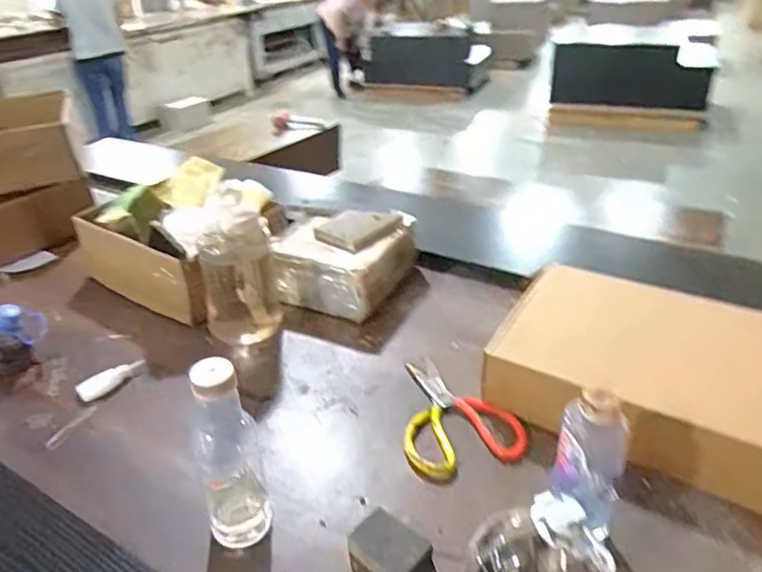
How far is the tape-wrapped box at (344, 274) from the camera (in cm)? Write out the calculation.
Edges: (272, 252), (418, 252)
True span ≈ 25.6 cm
Span in the image = 418 − 272 = 146 px
Focal length ≈ 580 px
Distance from the camera = focal length × true span / span in the image = 580 × 25.6 / 146 = 101.7 cm
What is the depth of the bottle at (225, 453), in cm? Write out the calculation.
Edges: (210, 357), (246, 548)
True span ≈ 19.3 cm
Span in the image = √((246 − 210)² + (548 − 357)²) = 194 px
Distance from the camera = focal length × true span / span in the image = 580 × 19.3 / 194 = 57.7 cm
